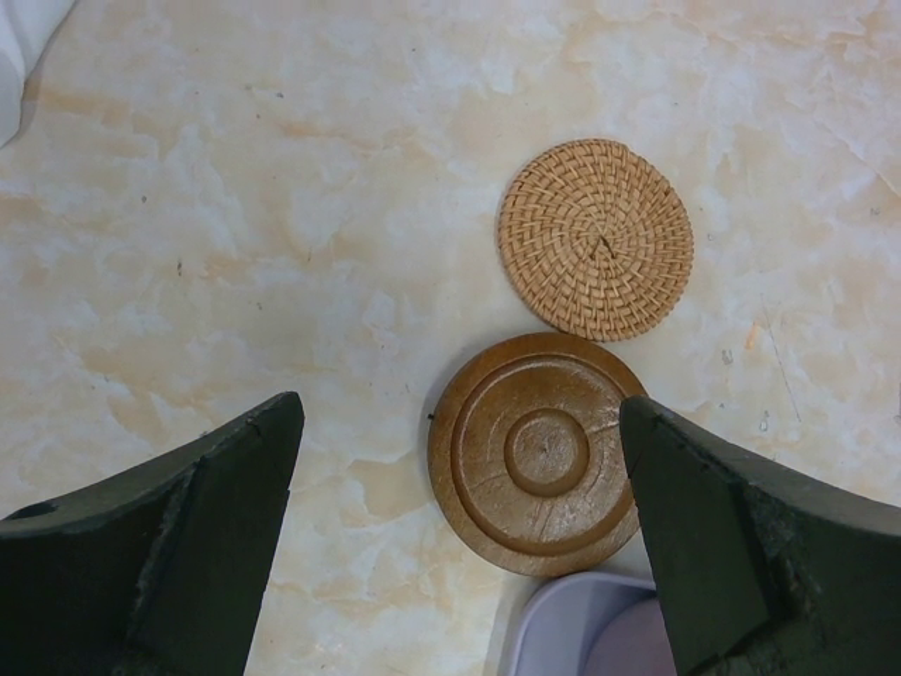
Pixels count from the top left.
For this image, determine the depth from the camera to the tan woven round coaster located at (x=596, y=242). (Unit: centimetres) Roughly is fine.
26 centimetres
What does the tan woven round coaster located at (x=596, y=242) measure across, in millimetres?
100 millimetres
